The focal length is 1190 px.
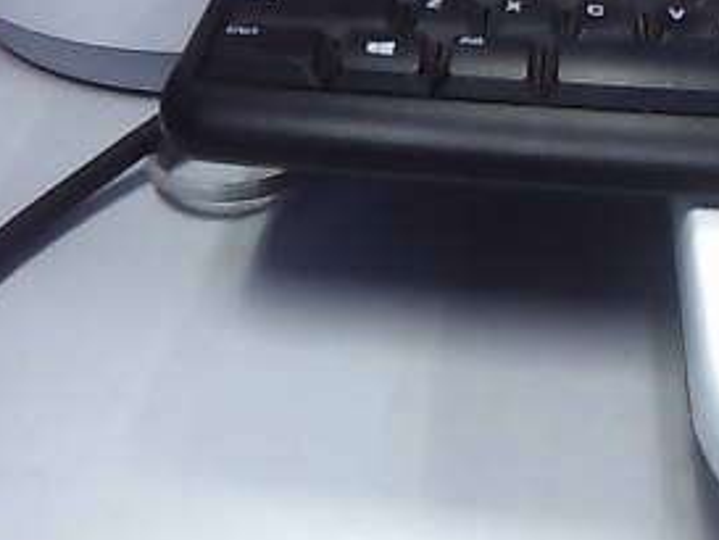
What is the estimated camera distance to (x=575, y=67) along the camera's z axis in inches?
10.01

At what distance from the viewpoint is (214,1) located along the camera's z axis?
0.942 feet

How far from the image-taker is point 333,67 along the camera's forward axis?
26.1 cm

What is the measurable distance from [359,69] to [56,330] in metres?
0.109

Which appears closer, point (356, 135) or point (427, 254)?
point (356, 135)

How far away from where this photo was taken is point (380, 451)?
0.894 feet

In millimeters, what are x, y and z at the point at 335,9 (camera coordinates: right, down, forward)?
(-5, -60, 279)

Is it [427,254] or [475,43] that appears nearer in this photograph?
[475,43]

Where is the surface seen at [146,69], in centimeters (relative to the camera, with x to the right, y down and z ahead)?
(-6.7, -6.3, 39.2)

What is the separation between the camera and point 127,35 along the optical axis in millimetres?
382

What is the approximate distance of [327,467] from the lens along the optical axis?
270 mm

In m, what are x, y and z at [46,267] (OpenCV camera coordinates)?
(-0.083, -0.001, 0.332)

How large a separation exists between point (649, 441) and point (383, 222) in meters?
0.106

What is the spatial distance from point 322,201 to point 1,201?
0.092 m

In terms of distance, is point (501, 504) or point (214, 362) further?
point (214, 362)

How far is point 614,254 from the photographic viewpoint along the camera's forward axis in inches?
12.68

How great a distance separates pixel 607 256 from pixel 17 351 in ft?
0.504

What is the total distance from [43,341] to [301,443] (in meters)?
0.076

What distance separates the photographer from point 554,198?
1.124 feet

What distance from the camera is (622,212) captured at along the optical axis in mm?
337

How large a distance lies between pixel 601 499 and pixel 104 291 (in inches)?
5.63
